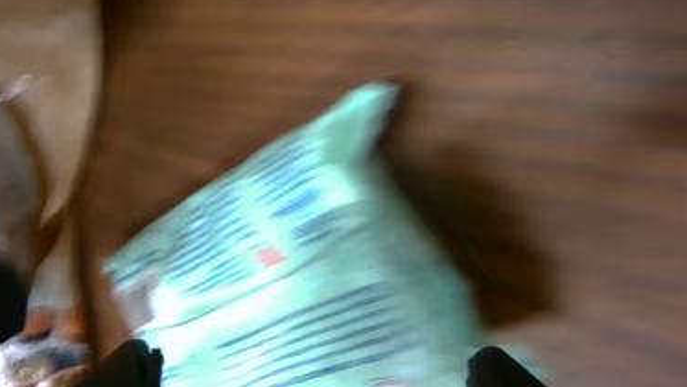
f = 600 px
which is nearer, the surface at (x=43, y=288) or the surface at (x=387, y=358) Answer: Measured from the camera, the closer of the surface at (x=43, y=288) and the surface at (x=387, y=358) is the surface at (x=387, y=358).
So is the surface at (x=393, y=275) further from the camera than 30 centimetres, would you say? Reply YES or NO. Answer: NO
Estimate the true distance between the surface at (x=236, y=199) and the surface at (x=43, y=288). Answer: The 3D distance between the surface at (x=236, y=199) and the surface at (x=43, y=288) comes to 10.3 centimetres.
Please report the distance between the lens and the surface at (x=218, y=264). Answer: Measured from the camera, the surface at (x=218, y=264) is 16.0 centimetres away.
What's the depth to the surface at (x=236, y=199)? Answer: Seen from the camera, the surface at (x=236, y=199) lies at a depth of 15.4 centimetres.
